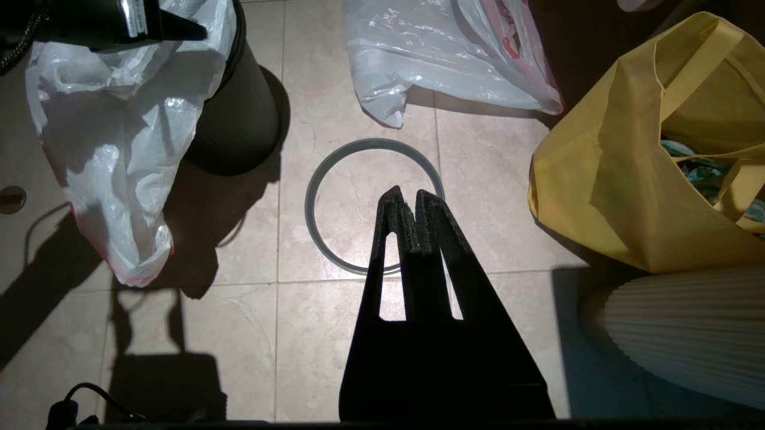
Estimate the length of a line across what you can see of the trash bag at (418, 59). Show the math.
True size: about 34.7 cm
Opposite edges: (350, 65), (542, 49)
Size in the image = sqrt((542 - 350)^2 + (65 - 49)^2) = 193 px
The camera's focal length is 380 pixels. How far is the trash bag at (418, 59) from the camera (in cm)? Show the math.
Distance = focal length * true size / size in the image = 380 * 34.7 / 193 = 68.3 cm
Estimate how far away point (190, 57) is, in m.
0.429
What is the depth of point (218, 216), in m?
0.696
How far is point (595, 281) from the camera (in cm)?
64.9
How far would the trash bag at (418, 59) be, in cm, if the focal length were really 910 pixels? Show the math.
Distance = focal length * true size / size in the image = 910 * 34.7 / 193 = 163.6 cm
